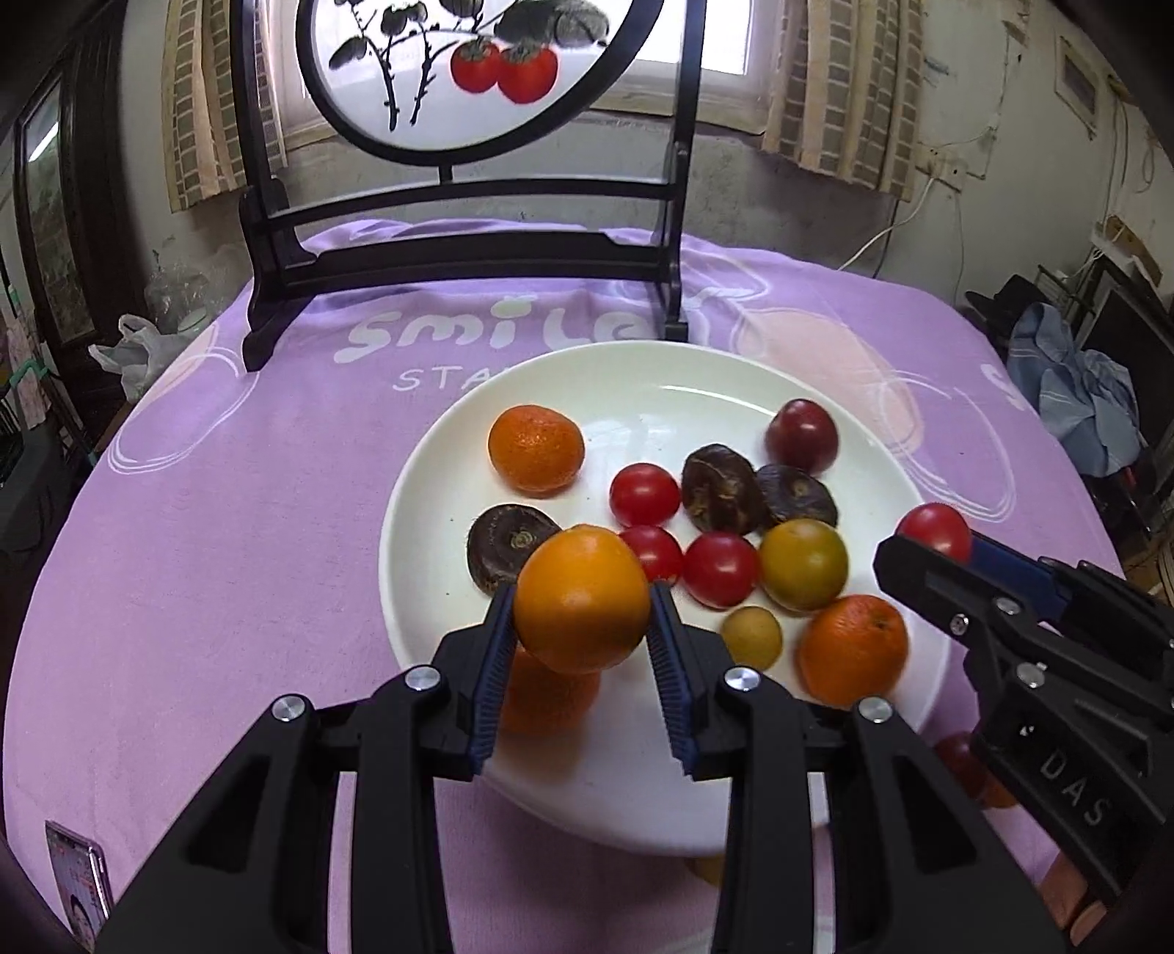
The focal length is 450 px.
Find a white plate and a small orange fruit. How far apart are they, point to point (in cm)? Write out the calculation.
White plate: at (609, 783), depth ≈ 12.7 cm
Small orange fruit: at (536, 445), depth ≈ 19.3 cm
Gap in the image plane ≈ 12.0 cm
Depth gap = 19.3 − 12.7 = 6.6 cm
Total distance = √(gap in the image plane² + depth gap²) = √(12.0² + 6.6²) = 13.7 cm
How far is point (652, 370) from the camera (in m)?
0.26
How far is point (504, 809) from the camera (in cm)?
12.9
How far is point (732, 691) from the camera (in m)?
0.07
